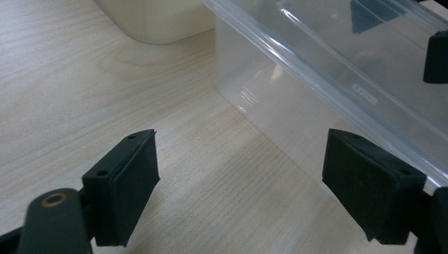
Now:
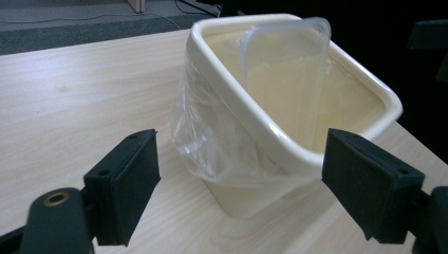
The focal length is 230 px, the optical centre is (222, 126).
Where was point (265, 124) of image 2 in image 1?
moved
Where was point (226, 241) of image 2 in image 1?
[128, 67]
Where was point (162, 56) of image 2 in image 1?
out of view
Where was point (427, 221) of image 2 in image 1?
on the gripper
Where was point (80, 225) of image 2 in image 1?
on the gripper
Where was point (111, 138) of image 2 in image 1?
out of view
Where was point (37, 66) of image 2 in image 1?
out of view
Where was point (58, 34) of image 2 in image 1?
out of view
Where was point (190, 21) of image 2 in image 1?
out of view
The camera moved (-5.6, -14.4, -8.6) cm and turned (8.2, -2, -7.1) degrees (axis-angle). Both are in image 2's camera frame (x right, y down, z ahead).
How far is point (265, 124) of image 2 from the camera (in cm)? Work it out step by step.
Match in image 1: it moved, so can't triangulate
Depth ≈ 14.3 cm
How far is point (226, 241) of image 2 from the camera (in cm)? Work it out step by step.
Match in image 1: (128, 67)
Lens distortion: small
Without the rotation = (128, 67) rotated by (-8.2, 2, 7.1) degrees = (145, 91)
Disparity in y = 91 - 241 = -150 px
Pixels from centre = 91 - 126 = -35 px
Depth = (focal length * move down - pixels from centre * move ahead) / disparity = (230 * (-14.4) - (-35) * (-8.6)) / (-150) = (-3312 - 301) / (-150) = -3613 / (-150) = 24.1 cm
